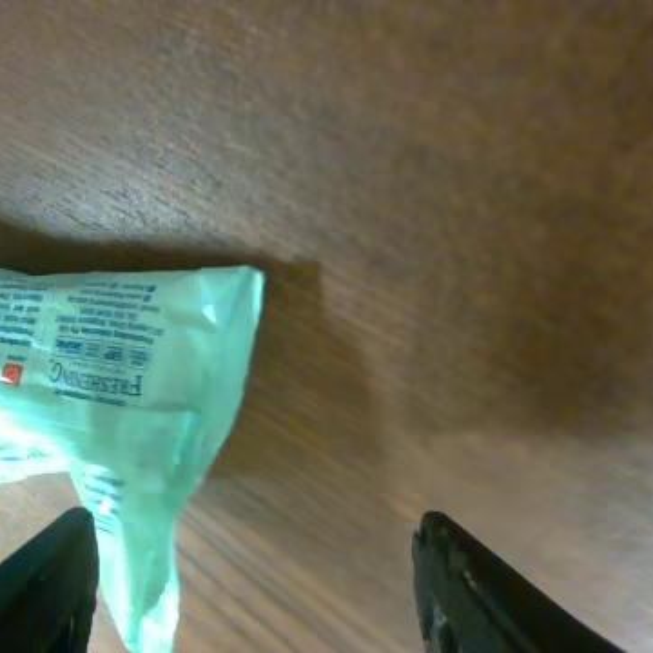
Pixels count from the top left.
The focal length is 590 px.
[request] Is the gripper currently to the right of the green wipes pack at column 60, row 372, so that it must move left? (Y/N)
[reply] Y
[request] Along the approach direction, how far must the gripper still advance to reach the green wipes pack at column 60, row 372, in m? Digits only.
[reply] 0.036
